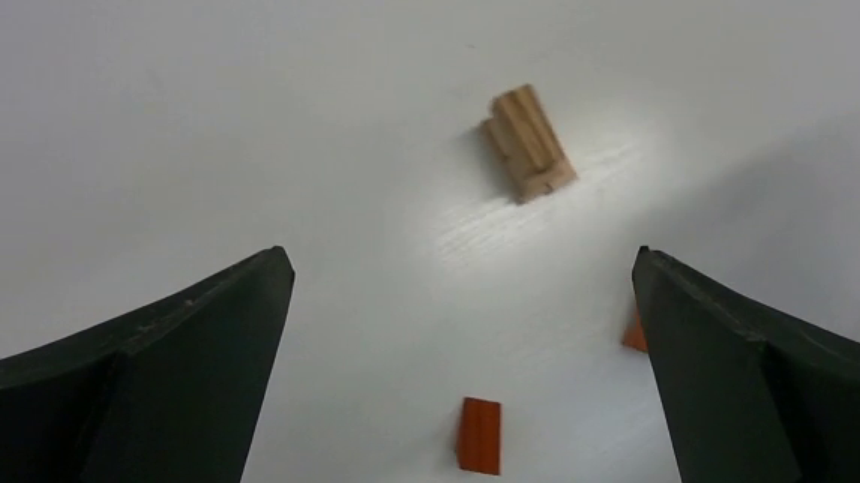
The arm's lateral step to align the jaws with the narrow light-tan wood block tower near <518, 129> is 1.2 inches to the right.
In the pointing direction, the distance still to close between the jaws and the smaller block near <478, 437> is 2.1 inches.
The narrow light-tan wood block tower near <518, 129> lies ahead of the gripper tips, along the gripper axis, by 8.6 inches.
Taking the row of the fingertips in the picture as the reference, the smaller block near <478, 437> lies below it.
